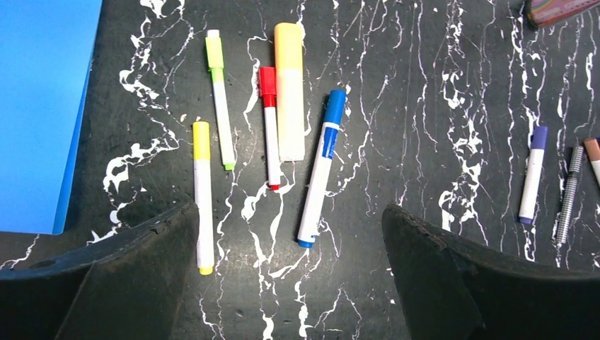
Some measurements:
Q: Please estimate the fingertips' distance from the purple cap located at (540, 131). Use a full sentence.
A: The gap between the jaw tips and the purple cap located at (540, 131) is about 38.7 centimeters.
Q: Give me the range from the camera to the blue-capped marker located at (311, 214). Use a full sentence.
A: The estimated depth of the blue-capped marker located at (311, 214) from the camera is 26.9 centimeters.
Q: Would the gripper still be short of the red-capped marker located at (267, 78) after advancing 20 centimeters in the direction it points? (yes/no)
A: no
Q: L/R offset to the red-capped marker located at (267, 78) from the tips? Use a full sentence.
A: The left-right offset of the red-capped marker located at (267, 78) with respect to the end effector is 2.0 centimeters to the left.
Q: How far apart sideways are the gripper tips and the blue-capped marker located at (311, 214), and in what direction? Use a full sentence.
A: In the left-right direction, the blue-capped marker located at (311, 214) is displaced from the claw by 1.7 centimeters to the right.
